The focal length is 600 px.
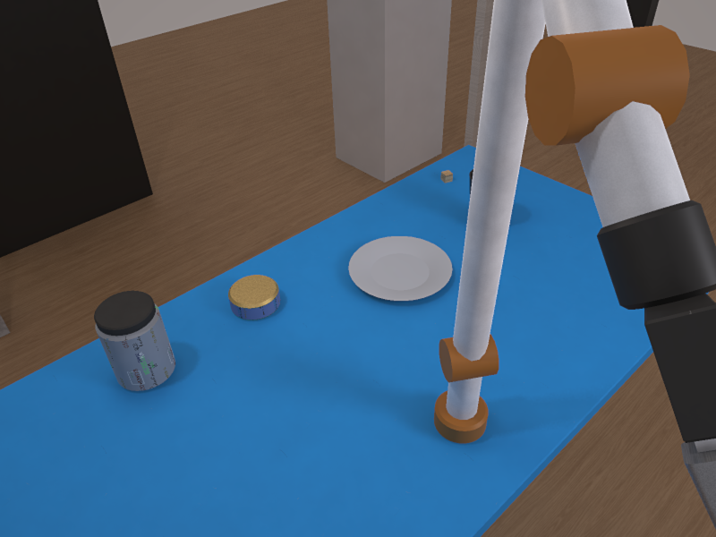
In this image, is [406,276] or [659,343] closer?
[659,343]

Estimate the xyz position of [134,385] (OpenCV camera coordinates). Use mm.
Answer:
(-326, 170, 869)

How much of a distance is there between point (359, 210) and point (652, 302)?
0.982 metres

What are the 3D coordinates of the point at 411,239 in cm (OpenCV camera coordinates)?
(10.2, -5.6, 113.7)

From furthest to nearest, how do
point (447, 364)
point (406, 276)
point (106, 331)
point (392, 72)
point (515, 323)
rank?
point (392, 72)
point (406, 276)
point (515, 323)
point (106, 331)
point (447, 364)

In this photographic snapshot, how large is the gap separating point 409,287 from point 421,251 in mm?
100

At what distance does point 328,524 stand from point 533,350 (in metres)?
0.415

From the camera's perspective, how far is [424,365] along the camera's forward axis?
2.979ft

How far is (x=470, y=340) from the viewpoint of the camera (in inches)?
27.23

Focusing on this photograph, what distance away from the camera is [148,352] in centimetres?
84.2

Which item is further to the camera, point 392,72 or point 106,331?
point 392,72

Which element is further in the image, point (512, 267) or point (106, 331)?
point (512, 267)

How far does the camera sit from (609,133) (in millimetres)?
289

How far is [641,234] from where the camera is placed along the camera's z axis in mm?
282

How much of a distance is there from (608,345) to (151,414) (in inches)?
27.35

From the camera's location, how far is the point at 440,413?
31.29 inches

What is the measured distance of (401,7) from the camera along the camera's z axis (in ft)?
8.689

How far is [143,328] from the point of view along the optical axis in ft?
2.702

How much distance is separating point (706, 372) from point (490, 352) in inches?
19.14

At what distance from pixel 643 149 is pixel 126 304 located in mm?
731

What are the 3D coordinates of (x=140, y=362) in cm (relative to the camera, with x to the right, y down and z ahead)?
(-30.8, 13.3, 84.4)

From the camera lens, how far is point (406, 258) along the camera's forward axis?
110.9cm

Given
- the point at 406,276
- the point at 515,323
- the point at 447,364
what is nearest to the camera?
the point at 447,364
